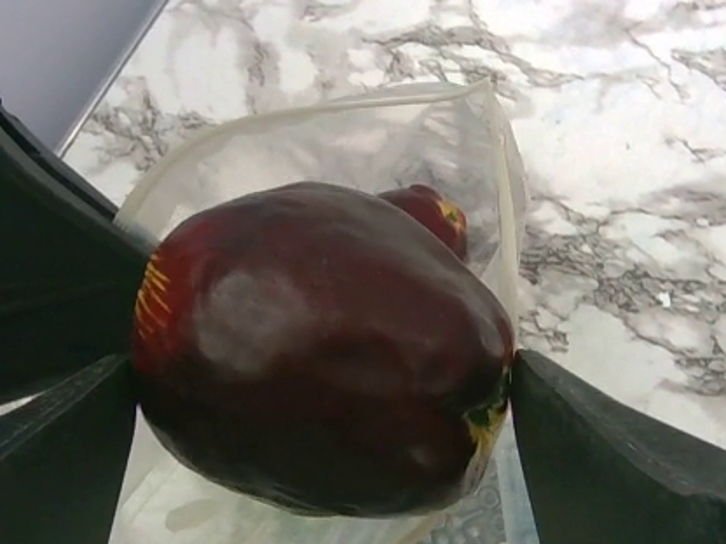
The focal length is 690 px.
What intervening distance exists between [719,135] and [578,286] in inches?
4.50

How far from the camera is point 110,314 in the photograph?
17.3 centimetres

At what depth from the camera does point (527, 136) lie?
0.420 m

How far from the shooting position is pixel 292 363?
124 mm

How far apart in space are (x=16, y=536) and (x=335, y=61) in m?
0.443

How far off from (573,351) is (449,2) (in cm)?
25.9

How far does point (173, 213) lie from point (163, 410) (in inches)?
2.49

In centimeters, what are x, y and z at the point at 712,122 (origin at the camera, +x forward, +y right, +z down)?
(38.2, 19.4, -8.3)

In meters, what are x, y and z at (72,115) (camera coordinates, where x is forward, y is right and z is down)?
(0.619, -0.265, -0.142)

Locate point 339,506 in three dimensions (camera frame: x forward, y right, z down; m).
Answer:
(0.135, -0.005, 0.047)

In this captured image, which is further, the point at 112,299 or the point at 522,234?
the point at 522,234

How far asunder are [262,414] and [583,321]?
0.919ft

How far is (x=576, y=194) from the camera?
396 mm

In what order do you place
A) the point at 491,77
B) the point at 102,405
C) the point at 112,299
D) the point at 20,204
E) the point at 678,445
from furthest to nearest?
the point at 491,77 → the point at 112,299 → the point at 20,204 → the point at 102,405 → the point at 678,445

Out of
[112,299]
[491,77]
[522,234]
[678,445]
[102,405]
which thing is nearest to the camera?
[678,445]

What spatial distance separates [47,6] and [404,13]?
0.304 metres

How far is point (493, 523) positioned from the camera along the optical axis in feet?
1.141

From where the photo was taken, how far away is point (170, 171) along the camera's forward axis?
0.590ft

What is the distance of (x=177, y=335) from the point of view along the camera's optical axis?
130mm

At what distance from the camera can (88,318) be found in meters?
0.170

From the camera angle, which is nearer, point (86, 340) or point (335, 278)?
point (335, 278)

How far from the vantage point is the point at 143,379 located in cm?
13.8

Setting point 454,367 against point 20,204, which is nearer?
point 454,367
